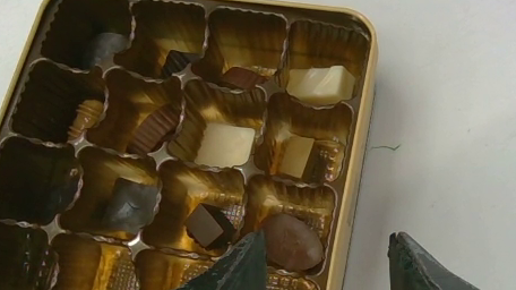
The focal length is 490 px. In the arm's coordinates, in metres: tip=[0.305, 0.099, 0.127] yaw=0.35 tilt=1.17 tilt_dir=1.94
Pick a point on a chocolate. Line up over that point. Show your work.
Chocolate: at (295, 247)
Going straight down, the gripper lands at: (335, 267)
Offset right in the picture ≈ -0.020 m
Offset up in the picture ≈ 0.014 m
Picture right, in the arm's axes = (cos(yaw), sin(yaw)) = (cos(0.35), sin(0.35)) = (0.939, 0.343)
Picture up, in the arm's axes = (-sin(yaw), cos(yaw)) = (-0.343, 0.939)
Move = offset right * picture right + offset up * picture up = -0.020 * (0.939, 0.343) + 0.014 * (-0.343, 0.939) = (-0.024, 0.006) m
Target = tip + move = (0.305, 0.099) + (-0.024, 0.006) = (0.281, 0.105) m
Length of the move = sqrt((-0.024)^2 + 0.006^2) = 0.025 m
Lined up to begin with (within 0.02 m)? 0.025 >= 0.02, so no
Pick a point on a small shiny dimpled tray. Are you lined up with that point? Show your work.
Small shiny dimpled tray: at (185, 117)
Going straight down, the gripper lands at: (335, 267)
Offset right in the picture ≈ -0.075 m
Offset up in the picture ≈ 0.075 m
Picture right, in the arm's axes = (cos(yaw), sin(yaw)) = (cos(0.35), sin(0.35)) = (0.939, 0.343)
Picture up, in the arm's axes = (-sin(yaw), cos(yaw)) = (-0.343, 0.939)
Move = offset right * picture right + offset up * picture up = -0.075 * (0.939, 0.343) + 0.075 * (-0.343, 0.939) = (-0.096, 0.045) m
Target = tip + move = (0.305, 0.099) + (-0.096, 0.045) = (0.209, 0.144) m
Length of the move = sqrt((-0.096)^2 + 0.045^2) = 0.106 m
Lined up (within 0.02 m)? 0.106 >= 0.02, so no
